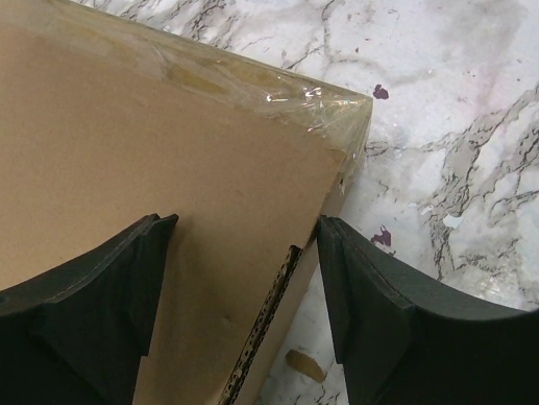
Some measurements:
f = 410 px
1. Is the cardboard seen at (62, 101) less than 200mm away from the gripper tips or not?
yes
